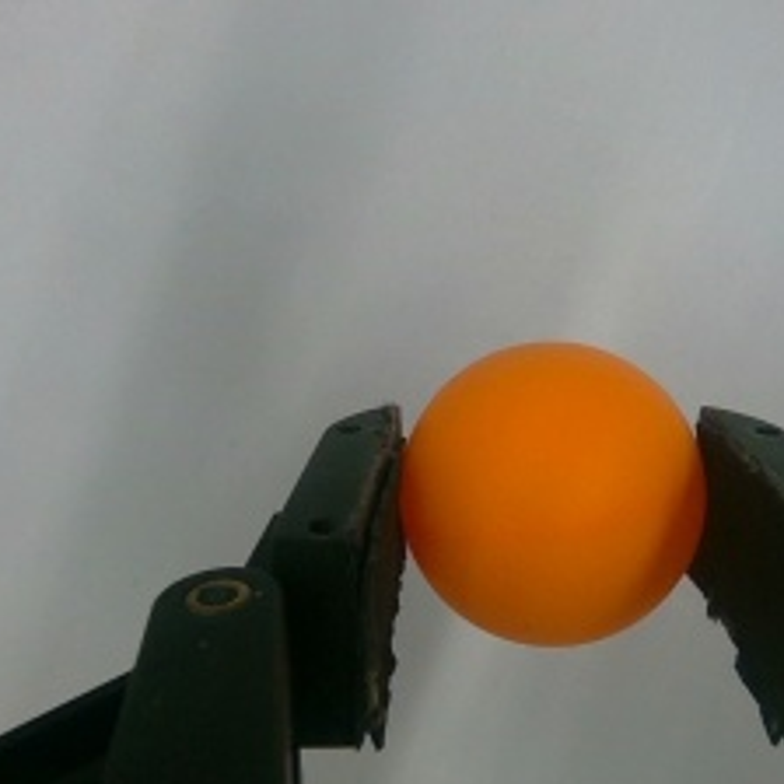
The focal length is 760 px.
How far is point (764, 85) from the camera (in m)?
0.185
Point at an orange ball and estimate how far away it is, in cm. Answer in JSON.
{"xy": [551, 474], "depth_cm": 7.8}
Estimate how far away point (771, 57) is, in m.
0.185
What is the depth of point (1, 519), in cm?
20.1
